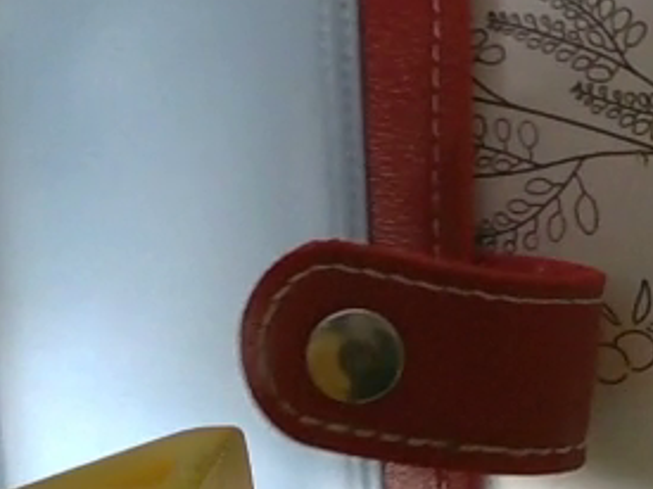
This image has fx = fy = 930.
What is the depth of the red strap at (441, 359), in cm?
9.8
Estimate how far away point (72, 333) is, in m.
0.13
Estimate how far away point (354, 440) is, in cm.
8.9
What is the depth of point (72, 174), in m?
0.12
